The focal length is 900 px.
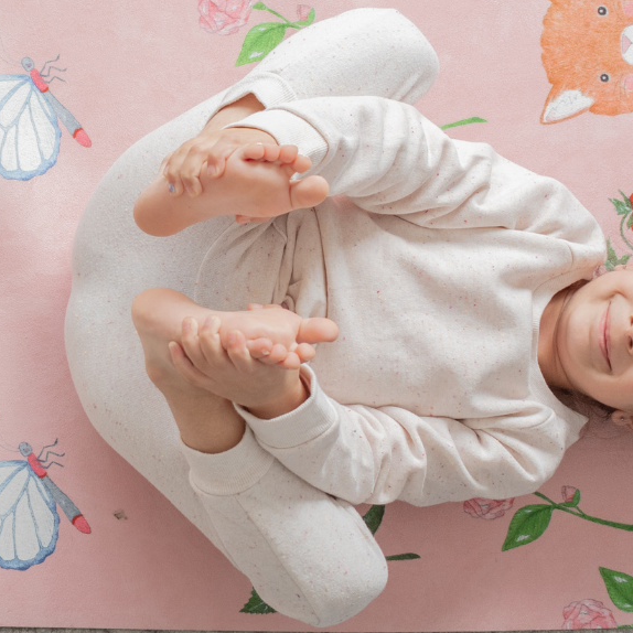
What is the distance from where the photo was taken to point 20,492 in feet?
3.24

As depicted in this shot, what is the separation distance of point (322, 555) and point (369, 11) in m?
0.54

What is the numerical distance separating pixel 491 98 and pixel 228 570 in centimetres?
61

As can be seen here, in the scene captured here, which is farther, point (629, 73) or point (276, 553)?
point (629, 73)

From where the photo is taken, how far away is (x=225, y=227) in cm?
88

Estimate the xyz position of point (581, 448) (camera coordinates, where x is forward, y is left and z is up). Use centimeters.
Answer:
(102, -30, -15)

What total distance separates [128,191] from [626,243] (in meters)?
0.56

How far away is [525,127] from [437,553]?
19.5 inches

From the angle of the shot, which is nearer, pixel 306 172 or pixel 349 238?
pixel 306 172

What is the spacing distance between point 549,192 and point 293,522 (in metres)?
0.41

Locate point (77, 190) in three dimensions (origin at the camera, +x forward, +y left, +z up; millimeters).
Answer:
(1016, 268, 142)

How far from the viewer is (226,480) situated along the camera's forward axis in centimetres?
82

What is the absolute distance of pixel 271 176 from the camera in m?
0.74

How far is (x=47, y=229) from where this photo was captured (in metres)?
1.01

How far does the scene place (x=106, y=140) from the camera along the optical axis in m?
1.02

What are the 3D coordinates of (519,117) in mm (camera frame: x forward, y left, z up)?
(1035, -236, 231)

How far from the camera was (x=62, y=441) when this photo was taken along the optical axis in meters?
1.00

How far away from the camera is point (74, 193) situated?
1.02 metres

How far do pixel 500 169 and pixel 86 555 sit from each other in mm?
603

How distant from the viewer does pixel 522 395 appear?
2.95 feet
